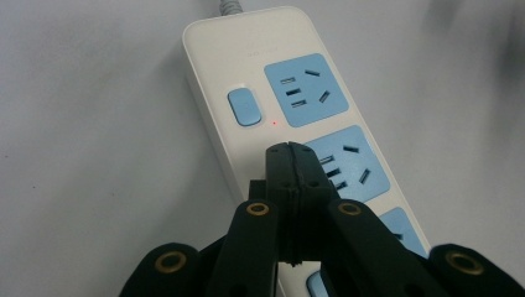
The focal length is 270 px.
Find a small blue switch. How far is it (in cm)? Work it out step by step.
Position in the image: (242, 98)
Edge pixels: (237, 89), (251, 124)
Size in pixels = √((251 − 237)² + (124 − 89)²) = 38 px
True size ≈ 1.8 cm
Distance from the camera = focal length × true size / size in pixels = 270 × 1.8 / 38 = 12.8 cm
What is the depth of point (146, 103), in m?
0.140
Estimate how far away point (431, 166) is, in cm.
16.8
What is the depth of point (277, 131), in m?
0.121
